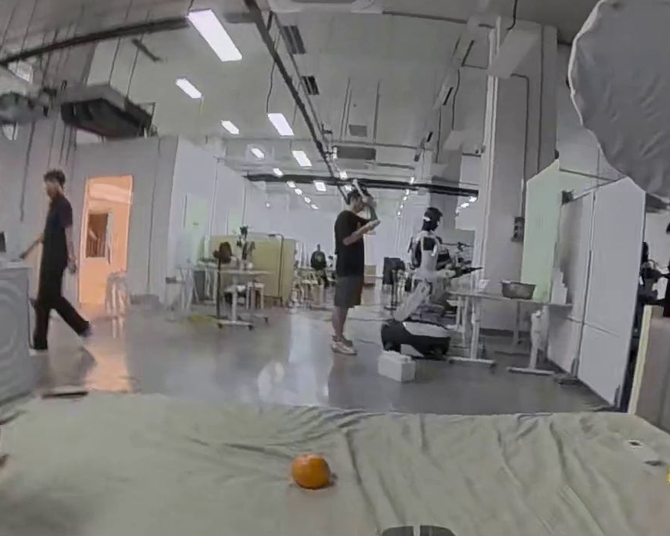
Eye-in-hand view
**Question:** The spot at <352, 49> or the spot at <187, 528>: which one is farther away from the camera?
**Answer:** The spot at <352, 49> sits farther back.

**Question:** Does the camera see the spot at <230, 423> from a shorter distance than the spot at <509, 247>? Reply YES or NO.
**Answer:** YES

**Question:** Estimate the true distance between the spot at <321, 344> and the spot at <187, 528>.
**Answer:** Around 4.407m, point to point.

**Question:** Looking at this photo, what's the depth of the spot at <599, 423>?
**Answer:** The depth is 1.117m.

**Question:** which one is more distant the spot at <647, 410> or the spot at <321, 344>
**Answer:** My answer is the spot at <321, 344>.

